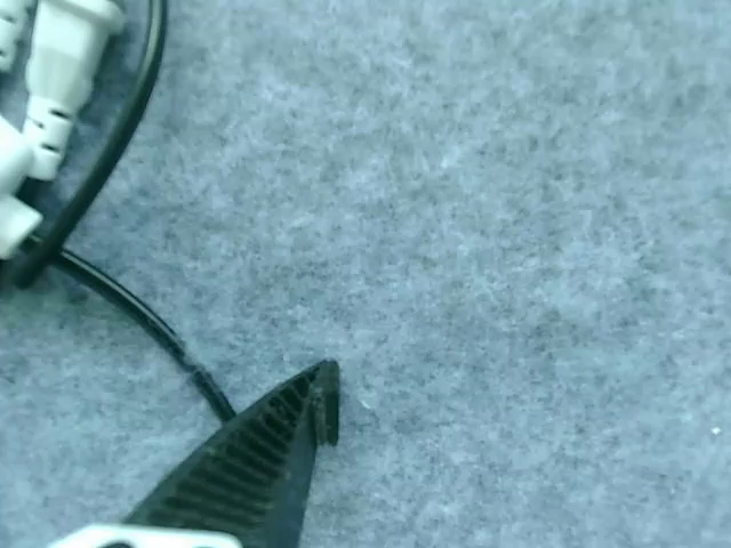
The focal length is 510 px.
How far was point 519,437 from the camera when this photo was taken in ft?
0.408

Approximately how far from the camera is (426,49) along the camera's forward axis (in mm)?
120

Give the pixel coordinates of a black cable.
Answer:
(127, 307)

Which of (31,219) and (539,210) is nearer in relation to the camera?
(31,219)

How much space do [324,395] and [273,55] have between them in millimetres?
76

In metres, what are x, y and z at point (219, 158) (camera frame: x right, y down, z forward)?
(-0.036, -0.026, 0.117)

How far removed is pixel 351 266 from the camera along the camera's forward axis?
12.0 centimetres

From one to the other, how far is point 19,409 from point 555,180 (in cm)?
13.4

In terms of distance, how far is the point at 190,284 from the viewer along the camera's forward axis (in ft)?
0.388

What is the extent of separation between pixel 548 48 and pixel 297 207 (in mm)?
70

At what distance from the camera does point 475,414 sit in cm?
12.4

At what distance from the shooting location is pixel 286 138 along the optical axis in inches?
4.64

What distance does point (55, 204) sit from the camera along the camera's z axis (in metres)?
0.115

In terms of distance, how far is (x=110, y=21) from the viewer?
0.103m

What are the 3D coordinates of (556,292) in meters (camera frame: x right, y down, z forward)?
(0.043, 0.004, 0.124)

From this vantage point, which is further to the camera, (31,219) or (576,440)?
(576,440)

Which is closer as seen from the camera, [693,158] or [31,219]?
[31,219]
